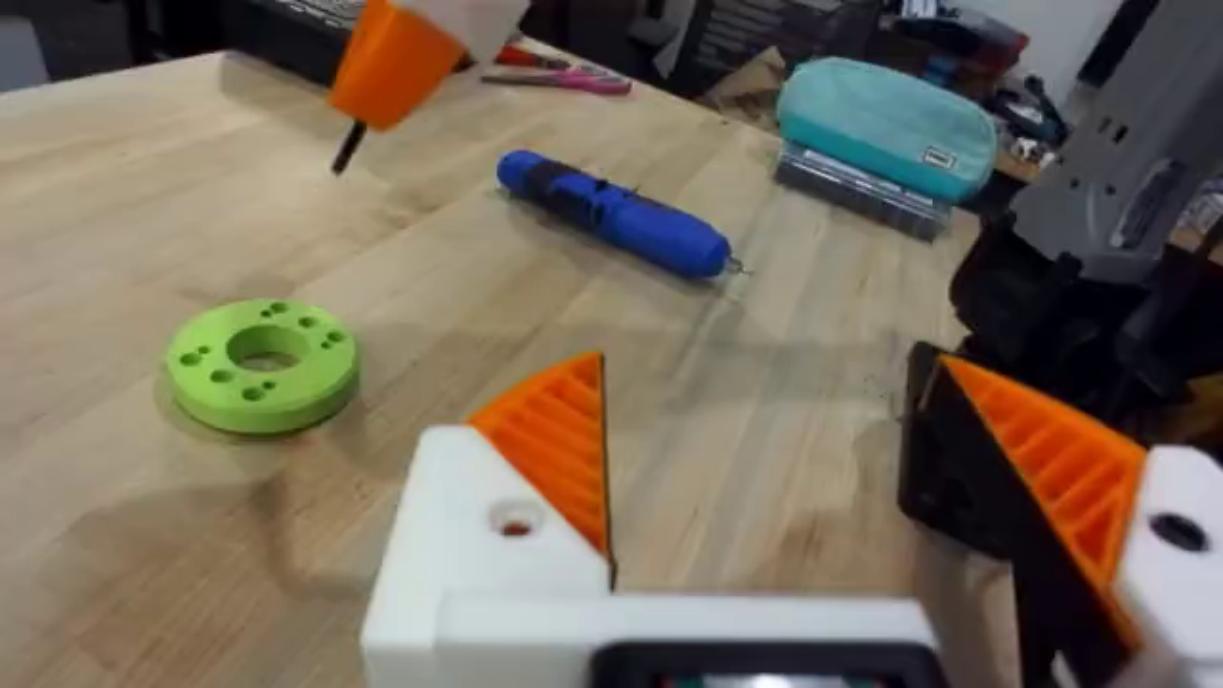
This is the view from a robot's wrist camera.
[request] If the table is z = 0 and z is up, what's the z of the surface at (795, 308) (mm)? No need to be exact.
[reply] 0
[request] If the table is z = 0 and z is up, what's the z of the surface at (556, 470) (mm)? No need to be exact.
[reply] 202
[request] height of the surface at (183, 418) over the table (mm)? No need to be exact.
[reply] 0
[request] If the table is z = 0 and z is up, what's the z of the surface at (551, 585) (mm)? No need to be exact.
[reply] 209
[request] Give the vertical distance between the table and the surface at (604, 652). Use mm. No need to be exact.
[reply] 214
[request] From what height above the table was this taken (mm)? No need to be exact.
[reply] 275
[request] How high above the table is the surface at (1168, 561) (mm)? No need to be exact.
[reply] 224
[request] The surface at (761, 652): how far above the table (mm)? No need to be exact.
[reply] 219
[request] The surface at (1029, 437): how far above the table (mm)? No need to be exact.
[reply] 215
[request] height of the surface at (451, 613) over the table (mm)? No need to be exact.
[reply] 209
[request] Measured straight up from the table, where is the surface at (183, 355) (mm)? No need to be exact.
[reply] 19
